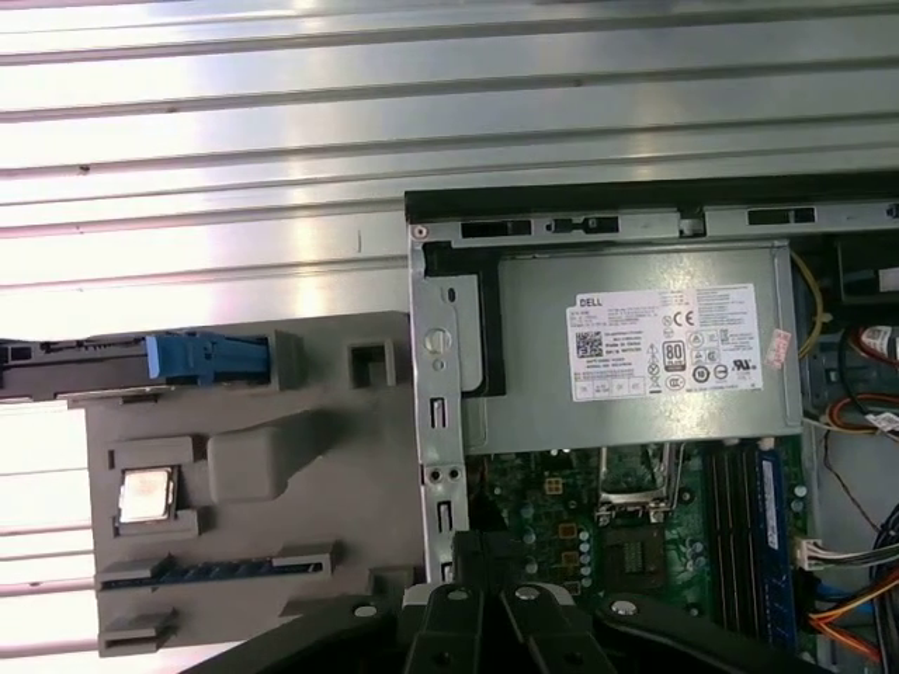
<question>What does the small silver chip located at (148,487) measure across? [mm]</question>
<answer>34 millimetres</answer>
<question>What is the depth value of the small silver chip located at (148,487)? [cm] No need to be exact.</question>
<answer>36 centimetres</answer>
